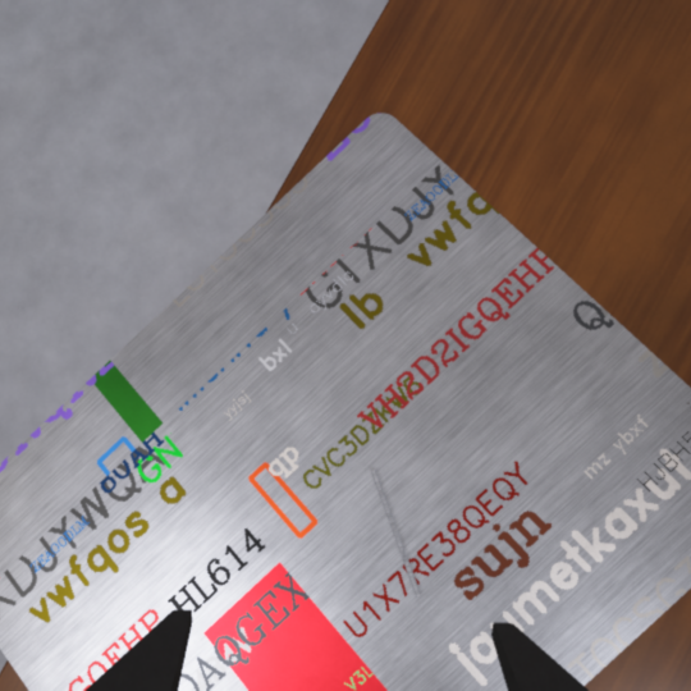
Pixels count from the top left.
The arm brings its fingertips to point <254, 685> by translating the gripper 0.04 m to the left, 0.22 m down and 0.19 m forward.
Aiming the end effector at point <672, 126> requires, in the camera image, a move up.
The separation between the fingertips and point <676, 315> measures 0.33 m.
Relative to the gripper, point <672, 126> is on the right.
